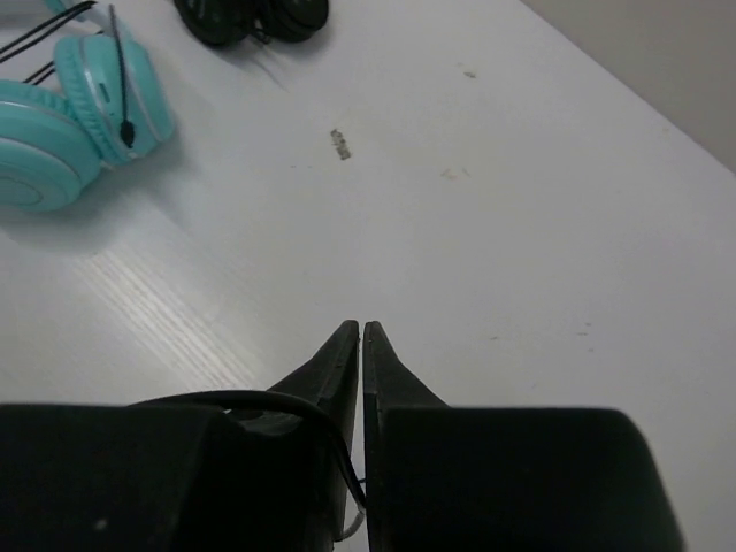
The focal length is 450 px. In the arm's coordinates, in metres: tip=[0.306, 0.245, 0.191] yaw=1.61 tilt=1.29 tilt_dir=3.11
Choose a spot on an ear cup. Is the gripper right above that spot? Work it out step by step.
Ear cup: pixel (50, 158)
Going straight down, the gripper lands at: (315, 400)
Gap right in the image ≈ -0.169 m
Gap up in the image ≈ 0.125 m
Image right, in the arm's axes = (cos(yaw), sin(yaw)) = (cos(1.61), sin(1.61)) = (-0.039, 0.999)
Image up, in the arm's axes = (-sin(yaw), cos(yaw)) = (-0.999, -0.039)
Move = gap right × image right + gap up × image up = -0.169 × (-0.039, 0.999) + 0.125 × (-0.999, -0.039) = (-0.118, -0.174) m
New position = tip + move = (0.306, 0.245) + (-0.118, -0.174) = (0.188, 0.071) m
Length of the move = √((-0.118)² + (-0.174)²) = 0.210 m
Lined up (within 0.02 m)? 0.210 ≥ 0.02, so no
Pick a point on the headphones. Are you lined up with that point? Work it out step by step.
Headphones: pixel (221, 23)
Going straight down, the gripper lands at: (315, 400)
Gap right in the image ≈ -0.097 m
Gap up in the image ≈ 0.287 m
Image right, in the arm's axes = (cos(yaw), sin(yaw)) = (cos(1.61), sin(1.61)) = (-0.039, 0.999)
Image up, in the arm's axes = (-sin(yaw), cos(yaw)) = (-0.999, -0.039)
Move = gap right × image right + gap up × image up = -0.097 × (-0.039, 0.999) + 0.287 × (-0.999, -0.039) = (-0.283, -0.108) m
New position = tip + move = (0.306, 0.245) + (-0.283, -0.108) = (0.023, 0.137) m
Length of the move = √((-0.283)² + (-0.108)²) = 0.303 m
Lined up (within 0.02 m)? 0.303 ≥ 0.02, so no
